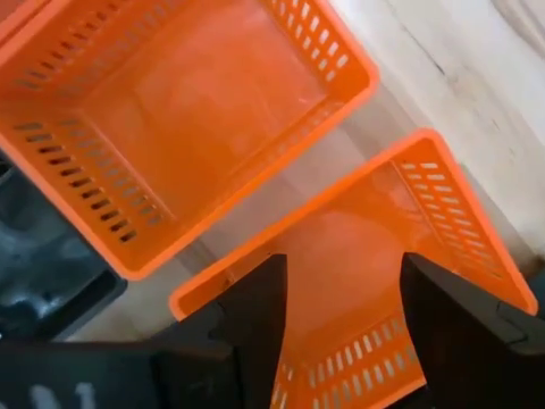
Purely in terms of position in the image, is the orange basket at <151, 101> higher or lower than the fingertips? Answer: The orange basket at <151, 101> is higher in the image.
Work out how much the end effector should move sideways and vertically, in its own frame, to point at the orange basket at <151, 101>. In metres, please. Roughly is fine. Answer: The sideways and vertical offset from the gripper's axis to the orange basket at <151, 101> is 0.10 metres left and 0.04 metres up.
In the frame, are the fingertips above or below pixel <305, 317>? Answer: The fingertips appear above pixel <305, 317> in the frame.
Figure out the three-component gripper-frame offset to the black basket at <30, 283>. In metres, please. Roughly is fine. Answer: Move the gripper 0.19 metres left, 0.07 metres down and 0.11 metres forward.
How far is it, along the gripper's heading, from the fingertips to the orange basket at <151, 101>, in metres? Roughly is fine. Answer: I'd say 0.13 metres.
